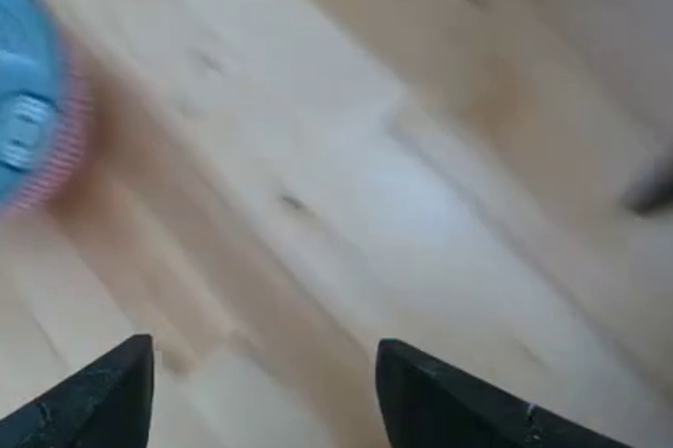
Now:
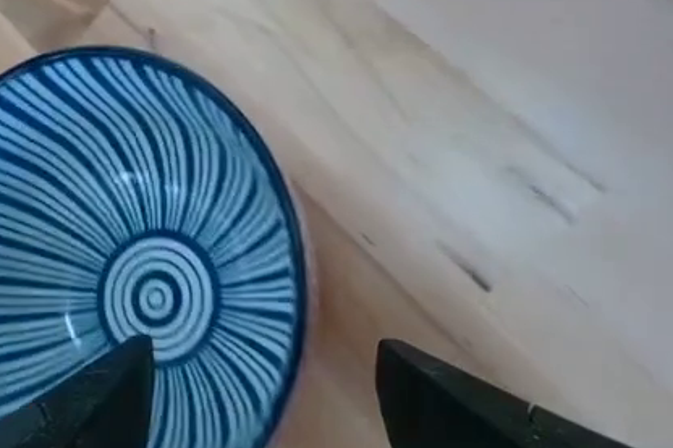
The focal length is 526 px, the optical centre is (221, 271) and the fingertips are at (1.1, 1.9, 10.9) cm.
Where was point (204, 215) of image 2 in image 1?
[45, 82]
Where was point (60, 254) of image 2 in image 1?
out of view
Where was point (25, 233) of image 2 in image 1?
out of view
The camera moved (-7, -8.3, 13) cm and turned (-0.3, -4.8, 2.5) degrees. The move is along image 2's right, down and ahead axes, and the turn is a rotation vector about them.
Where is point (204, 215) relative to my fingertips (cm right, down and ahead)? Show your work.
In image 1: (45, 82)
Lens distortion: small
Without the rotation = (45, 82) rotated by (0.3, 4.8, -2.5) degrees = (85, 90)
Shift in y = 90 - 215 = -125 px
Pixels from centre = 90 - 271 = -181 px
Depth = (focal length · move down - pixels from centre · move ahead) / shift = (526 · (-8.3) - (-181) · 13) / (-125) = (-4365.8 - (-2353)) / (-125) = -2012.8 / (-125) = 16.1 cm
Right of the camera = (x - centre x) · depth / focal length = (204 - 221) · 16.1 / 526 = -0.5 cm
Down from the camera = (y - centre y) · depth / focal length = (215 - 271) · 16.1 / 526 = -1.7 cm
From the fingertips = (right, down, depth) - fingertips = (-0.5, -1.7, 16.1) - (1.1, 1.9, 10.9) = (-1.6, -3.6, 5.2) cm
If I closed now, would that point be between the fingertips? no
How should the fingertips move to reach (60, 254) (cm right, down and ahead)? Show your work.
In image 1: out of view, so can't triangulate
Estimated depth ≈ 16.7 cm
Right of the camera = (x - centre x) · depth / focal length = (60 - 221) · 16.7 / 526 = -5.1 cm
Down from the camera = (y - centre y) · depth / focal length = (254 - 271) · 16.7 / 526 = -0.5 cm
From the fingertips = (right, down, depth) - fingertips = (-5.1, -0.5, 16.7) - (1.1, 1.9, 10.9) = (-6.2, -2.4, 5.8) cm
If I closed now, would that point be between the fingertips? no
